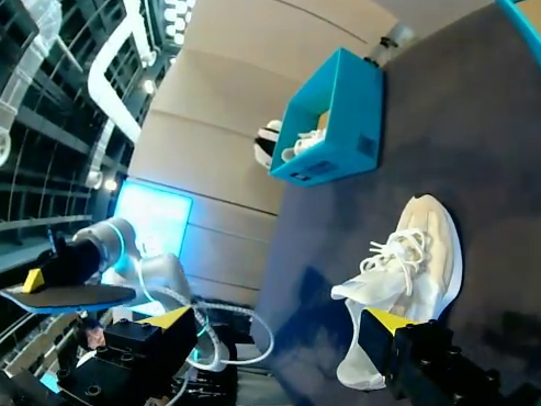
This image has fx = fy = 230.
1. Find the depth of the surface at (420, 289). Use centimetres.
21 cm or so.
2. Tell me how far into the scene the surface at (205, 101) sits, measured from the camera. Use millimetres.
Roughly 1979 mm.
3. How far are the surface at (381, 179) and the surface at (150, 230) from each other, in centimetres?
Roughly 173 cm in a straight line.
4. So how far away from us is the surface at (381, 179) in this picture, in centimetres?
It's about 44 cm away.
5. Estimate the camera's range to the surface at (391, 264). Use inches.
About 9 in.
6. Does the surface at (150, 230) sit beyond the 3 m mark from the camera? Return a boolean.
false
